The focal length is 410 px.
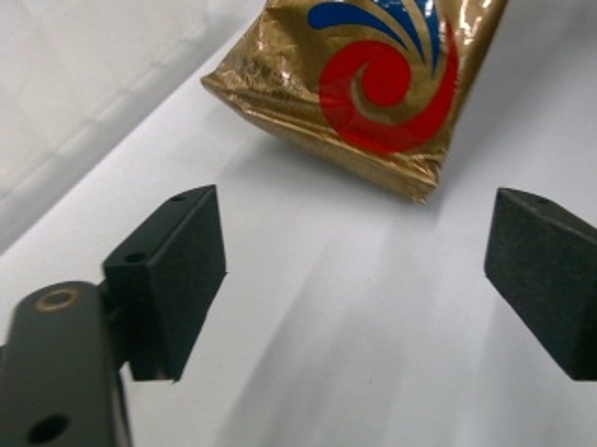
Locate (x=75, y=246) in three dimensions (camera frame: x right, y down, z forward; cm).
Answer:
(-8.6, 0.9, 16.4)

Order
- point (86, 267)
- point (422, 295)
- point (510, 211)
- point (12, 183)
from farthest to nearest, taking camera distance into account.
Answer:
point (12, 183) > point (86, 267) > point (422, 295) > point (510, 211)

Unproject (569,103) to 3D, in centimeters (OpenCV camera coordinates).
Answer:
(13.0, -5.8, 18.3)

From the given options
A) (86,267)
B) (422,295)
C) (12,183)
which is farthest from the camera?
(12,183)

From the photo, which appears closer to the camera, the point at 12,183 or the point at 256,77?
the point at 256,77

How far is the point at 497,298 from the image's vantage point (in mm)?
133

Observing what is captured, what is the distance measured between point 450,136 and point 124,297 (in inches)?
4.55

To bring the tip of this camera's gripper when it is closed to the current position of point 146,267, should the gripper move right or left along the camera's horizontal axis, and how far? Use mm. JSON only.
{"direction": "left", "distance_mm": 44}

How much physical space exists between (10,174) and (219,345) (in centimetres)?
12.1

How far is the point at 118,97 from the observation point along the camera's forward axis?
8.40 inches

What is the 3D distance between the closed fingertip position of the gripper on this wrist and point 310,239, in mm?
47

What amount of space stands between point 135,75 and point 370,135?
0.451 ft

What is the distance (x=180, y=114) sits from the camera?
0.667 feet

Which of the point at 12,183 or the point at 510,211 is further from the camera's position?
the point at 12,183

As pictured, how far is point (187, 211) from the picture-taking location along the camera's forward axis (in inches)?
3.56

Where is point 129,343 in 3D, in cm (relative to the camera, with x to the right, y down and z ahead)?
(-3.1, 2.2, 7.7)

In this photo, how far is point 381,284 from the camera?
14.1 centimetres

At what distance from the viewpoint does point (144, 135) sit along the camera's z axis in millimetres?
197

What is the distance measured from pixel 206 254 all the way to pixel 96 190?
0.354ft

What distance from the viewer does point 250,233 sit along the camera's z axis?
0.523 feet

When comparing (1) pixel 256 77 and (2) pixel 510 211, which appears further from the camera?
(1) pixel 256 77

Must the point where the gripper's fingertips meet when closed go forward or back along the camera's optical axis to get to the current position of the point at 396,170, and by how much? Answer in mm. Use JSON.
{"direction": "forward", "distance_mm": 34}

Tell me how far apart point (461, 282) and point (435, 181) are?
0.037 m

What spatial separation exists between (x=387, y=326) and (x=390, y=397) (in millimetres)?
22

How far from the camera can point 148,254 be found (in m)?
0.075

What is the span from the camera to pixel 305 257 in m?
0.151

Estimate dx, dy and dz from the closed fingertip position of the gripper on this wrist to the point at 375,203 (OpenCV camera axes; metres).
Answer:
(0.013, -0.010, 0.051)
